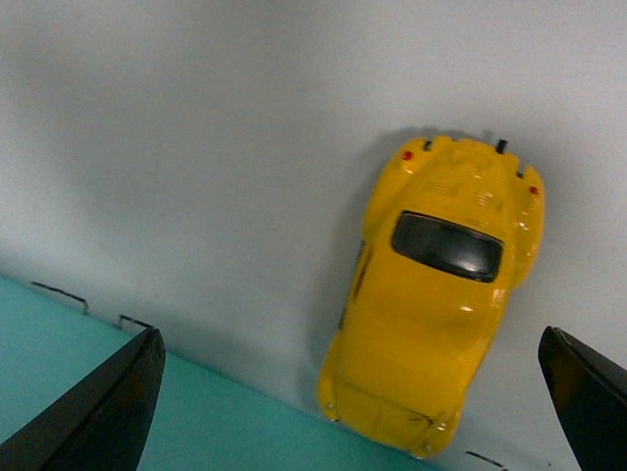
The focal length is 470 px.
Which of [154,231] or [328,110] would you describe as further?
[154,231]

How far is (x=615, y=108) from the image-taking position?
11.6 centimetres

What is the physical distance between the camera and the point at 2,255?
218mm

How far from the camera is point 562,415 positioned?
0.307 ft

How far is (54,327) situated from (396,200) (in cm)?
15.6

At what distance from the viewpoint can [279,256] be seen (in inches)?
6.60

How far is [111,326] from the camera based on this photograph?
0.199 meters

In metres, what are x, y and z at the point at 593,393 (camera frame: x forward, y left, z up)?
(0.084, -0.050, -0.028)

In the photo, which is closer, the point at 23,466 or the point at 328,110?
the point at 23,466

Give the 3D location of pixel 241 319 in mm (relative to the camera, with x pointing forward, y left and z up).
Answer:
(183, 29, -33)

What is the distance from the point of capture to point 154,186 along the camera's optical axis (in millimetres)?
176

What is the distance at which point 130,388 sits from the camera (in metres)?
0.082

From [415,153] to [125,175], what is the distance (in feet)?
0.384

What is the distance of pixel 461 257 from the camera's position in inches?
4.19

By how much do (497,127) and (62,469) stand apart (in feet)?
0.398

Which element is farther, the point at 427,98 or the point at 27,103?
the point at 27,103

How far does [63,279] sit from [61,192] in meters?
0.043

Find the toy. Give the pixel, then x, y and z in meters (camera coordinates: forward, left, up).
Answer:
[437, 290], at (0.109, -0.029, -0.013)
